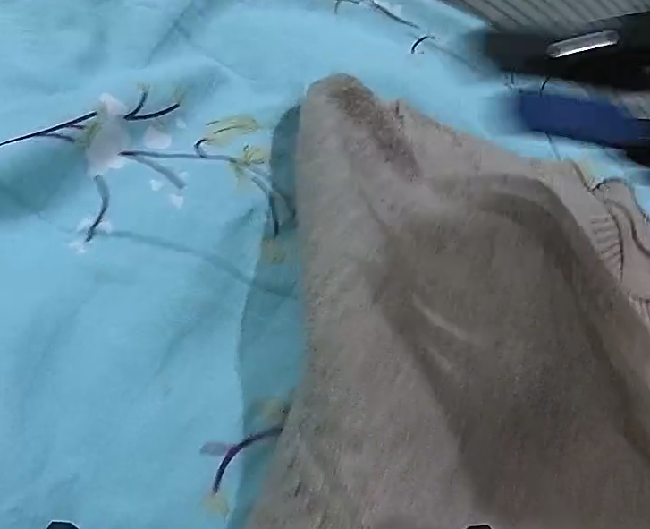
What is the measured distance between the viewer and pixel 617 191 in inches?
12.86

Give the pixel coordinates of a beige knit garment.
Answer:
(504, 354)

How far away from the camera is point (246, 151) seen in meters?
0.204

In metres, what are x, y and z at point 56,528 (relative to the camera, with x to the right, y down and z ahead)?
(-0.053, 0.050, 0.090)

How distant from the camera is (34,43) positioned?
7.71 inches

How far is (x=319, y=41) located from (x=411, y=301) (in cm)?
17.2

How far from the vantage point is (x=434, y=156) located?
24.1cm

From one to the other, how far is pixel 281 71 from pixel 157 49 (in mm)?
57

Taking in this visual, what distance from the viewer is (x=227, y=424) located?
138 millimetres

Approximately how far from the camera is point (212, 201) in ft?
0.598

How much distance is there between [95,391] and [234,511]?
46 mm

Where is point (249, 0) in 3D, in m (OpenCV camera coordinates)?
(-0.036, -0.143, 0.271)

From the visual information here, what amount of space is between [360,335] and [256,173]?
0.081 meters

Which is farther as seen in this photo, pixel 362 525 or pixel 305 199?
pixel 305 199

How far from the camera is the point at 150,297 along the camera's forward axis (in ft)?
0.492

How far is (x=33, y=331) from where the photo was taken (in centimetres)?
12.5

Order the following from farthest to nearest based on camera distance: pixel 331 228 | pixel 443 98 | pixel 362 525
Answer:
pixel 443 98, pixel 331 228, pixel 362 525

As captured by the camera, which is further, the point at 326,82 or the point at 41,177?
the point at 326,82
